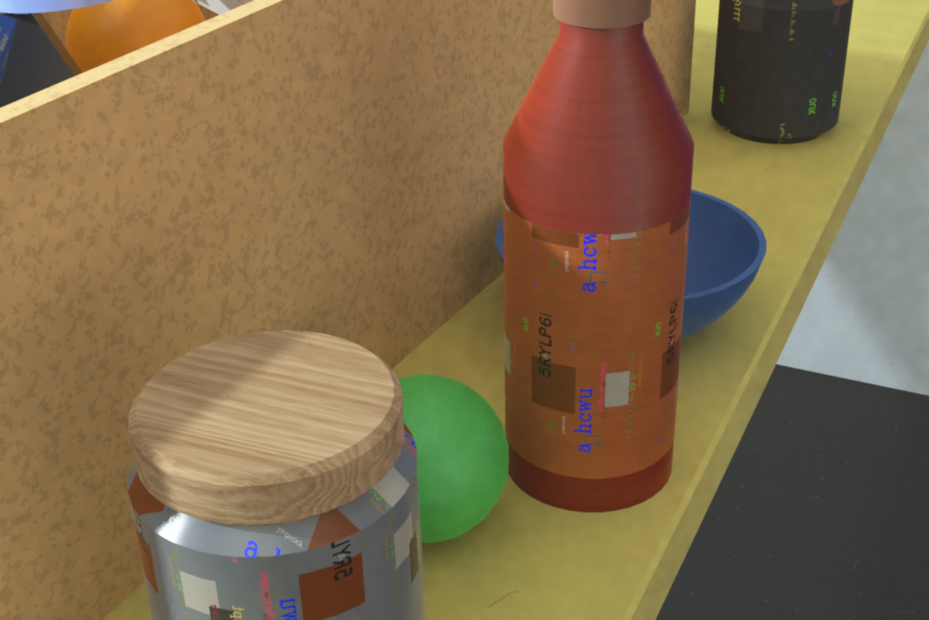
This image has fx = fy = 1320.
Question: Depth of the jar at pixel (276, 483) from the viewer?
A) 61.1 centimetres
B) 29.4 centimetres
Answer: B)

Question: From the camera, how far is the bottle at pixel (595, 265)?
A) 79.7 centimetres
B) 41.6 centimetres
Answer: B)

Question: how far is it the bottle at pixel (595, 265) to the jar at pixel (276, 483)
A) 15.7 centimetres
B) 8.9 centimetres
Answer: A)

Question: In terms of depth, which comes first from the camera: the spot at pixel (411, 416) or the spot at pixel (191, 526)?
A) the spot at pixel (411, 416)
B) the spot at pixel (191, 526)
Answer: B)

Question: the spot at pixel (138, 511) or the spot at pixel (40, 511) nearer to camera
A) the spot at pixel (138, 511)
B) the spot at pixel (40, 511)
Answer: A)

